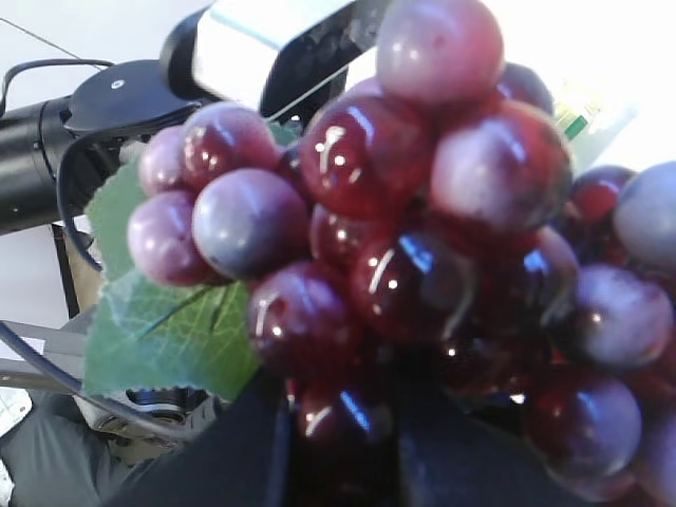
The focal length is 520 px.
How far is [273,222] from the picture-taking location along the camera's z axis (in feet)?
0.296

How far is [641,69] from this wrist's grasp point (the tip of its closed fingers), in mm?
421

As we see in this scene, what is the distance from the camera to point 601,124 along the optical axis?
0.434 metres

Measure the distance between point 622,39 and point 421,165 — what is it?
1.472 feet

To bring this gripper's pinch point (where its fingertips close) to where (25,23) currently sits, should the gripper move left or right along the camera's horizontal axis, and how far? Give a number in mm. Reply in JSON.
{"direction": "left", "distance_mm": 469}

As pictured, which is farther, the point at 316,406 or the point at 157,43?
the point at 157,43

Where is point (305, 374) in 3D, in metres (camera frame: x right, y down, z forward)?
(-0.006, 0.023, 0.086)

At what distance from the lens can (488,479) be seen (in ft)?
0.212

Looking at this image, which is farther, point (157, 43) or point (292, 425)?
point (157, 43)

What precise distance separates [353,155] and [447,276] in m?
0.024

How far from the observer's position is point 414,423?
0.079m

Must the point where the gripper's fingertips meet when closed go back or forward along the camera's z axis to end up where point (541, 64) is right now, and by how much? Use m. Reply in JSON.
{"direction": "forward", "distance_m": 0.368}

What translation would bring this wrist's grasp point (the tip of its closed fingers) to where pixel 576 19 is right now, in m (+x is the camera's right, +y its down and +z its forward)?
(0.217, -0.221, 0.358)

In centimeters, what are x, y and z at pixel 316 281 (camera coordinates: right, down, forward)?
(-0.4, 0.8, 8.7)

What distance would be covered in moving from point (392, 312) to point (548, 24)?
0.504 meters

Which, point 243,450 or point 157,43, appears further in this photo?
point 157,43

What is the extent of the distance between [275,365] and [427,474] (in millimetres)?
31

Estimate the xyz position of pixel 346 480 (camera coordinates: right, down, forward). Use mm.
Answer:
(1, 39, 83)

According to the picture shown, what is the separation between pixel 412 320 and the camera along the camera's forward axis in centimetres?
8.1

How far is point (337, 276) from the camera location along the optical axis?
0.291 feet

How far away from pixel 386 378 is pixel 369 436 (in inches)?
0.48

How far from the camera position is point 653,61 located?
1.375 ft

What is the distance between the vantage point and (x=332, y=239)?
0.090 metres

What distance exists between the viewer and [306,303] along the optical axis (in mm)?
84
